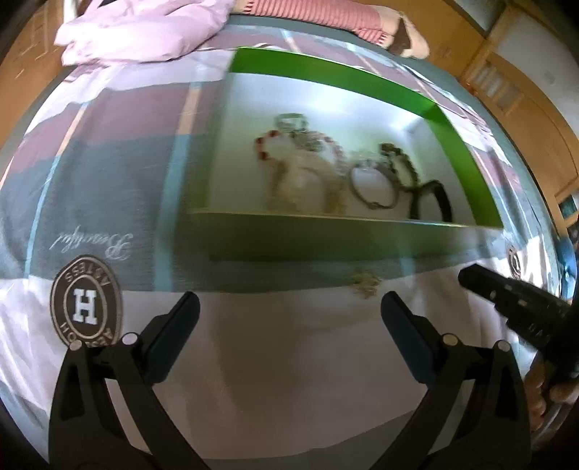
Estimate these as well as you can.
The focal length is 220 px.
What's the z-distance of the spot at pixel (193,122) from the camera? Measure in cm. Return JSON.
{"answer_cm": 20.3}

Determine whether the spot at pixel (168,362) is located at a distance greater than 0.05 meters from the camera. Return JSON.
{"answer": true}

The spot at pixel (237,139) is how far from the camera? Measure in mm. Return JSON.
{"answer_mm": 199}

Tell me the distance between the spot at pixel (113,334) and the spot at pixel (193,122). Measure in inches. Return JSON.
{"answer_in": 8.4}

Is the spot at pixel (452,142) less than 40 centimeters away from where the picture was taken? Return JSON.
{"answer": true}

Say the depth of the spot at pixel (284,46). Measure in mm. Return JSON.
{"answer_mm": 356}

